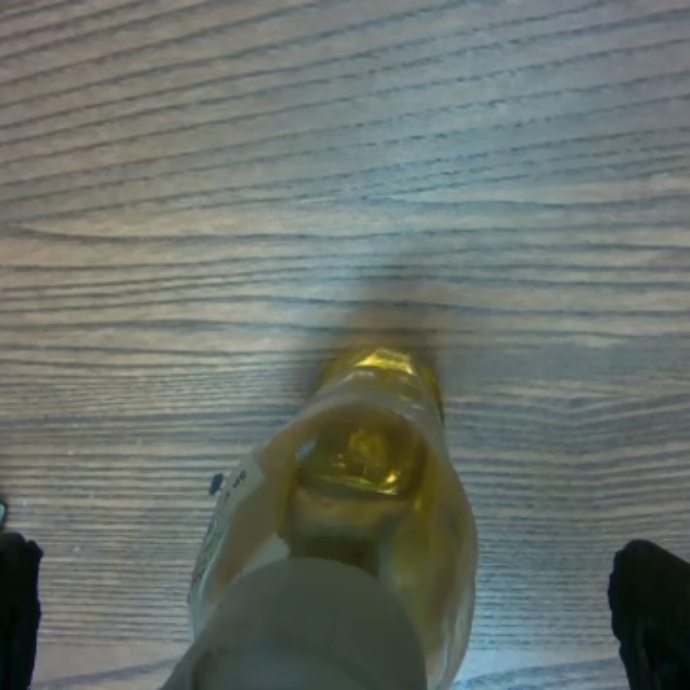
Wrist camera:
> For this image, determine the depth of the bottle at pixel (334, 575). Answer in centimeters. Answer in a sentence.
The range from the camera to the bottle at pixel (334, 575) is 7.6 cm.
